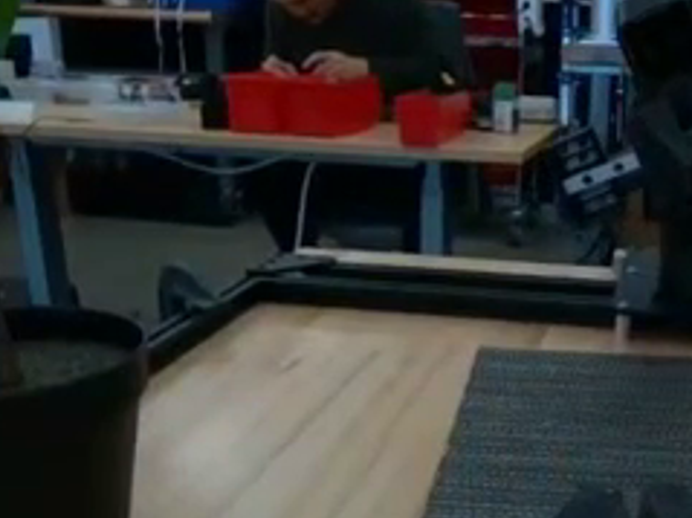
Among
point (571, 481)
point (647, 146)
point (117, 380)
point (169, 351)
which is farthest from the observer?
point (169, 351)

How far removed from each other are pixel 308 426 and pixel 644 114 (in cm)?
27.2

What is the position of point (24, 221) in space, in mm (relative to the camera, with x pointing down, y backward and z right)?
(-97, -3081, -924)

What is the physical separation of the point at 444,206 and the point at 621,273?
5.861 feet

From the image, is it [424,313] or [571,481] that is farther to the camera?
[424,313]

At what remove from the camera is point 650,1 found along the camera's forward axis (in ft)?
1.722

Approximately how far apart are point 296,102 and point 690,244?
72.87 inches

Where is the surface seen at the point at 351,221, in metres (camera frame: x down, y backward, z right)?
(-0.109, -2.912, 0.028)

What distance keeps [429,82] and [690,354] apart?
82.70 inches

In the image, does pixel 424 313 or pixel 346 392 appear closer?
pixel 346 392

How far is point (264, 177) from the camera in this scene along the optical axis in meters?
2.920

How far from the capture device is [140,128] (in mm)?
2586

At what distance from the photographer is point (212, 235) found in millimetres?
4265

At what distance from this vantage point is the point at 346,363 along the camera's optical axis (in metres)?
0.674

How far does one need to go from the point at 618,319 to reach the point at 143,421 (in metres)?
0.365

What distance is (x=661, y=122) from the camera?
532mm

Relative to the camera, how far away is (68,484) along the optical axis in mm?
420

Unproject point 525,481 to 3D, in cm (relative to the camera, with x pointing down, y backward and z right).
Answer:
(11.8, -48.3, 9.4)

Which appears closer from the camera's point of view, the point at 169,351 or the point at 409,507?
the point at 409,507

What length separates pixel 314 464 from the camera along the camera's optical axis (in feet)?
1.719

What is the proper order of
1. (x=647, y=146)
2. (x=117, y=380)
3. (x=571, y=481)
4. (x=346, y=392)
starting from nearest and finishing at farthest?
1. (x=117, y=380)
2. (x=571, y=481)
3. (x=647, y=146)
4. (x=346, y=392)

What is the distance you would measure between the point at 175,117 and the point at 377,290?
6.564 ft

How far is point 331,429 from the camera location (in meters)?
0.565
